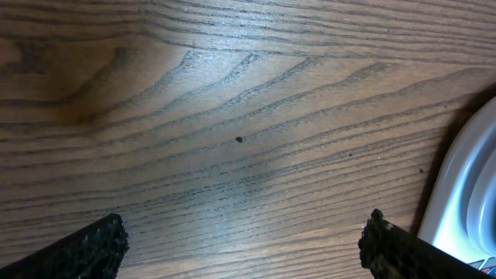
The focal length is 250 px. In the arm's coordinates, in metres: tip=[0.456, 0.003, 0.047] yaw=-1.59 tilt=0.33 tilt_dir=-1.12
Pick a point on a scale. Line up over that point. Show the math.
Scale: pixel (459, 222)
Going straight down, the gripper lands at: (219, 171)
Error right in the image ≈ 0.183 m
Error up in the image ≈ -0.056 m
Image right, in the arm's axes = (cos(yaw), sin(yaw)) = (cos(-1.59), sin(-1.59)) = (-0.019, -1.000)
Image up, in the arm's axes = (-sin(yaw), cos(yaw)) = (1.000, -0.019)
Move = error right · image right + error up · image up = 0.183 · (-0.019, -1.000) + (-0.056) · (1.000, -0.019) = (-0.059, -0.182) m
New position = tip + move = (0.456, 0.003) + (-0.059, -0.182) = (0.397, -0.179) m
Length of the move = √((-0.059)² + (-0.182)²) = 0.191 m
Lined up before moving (within 0.02 m)? 0.191 ≥ 0.02, so no
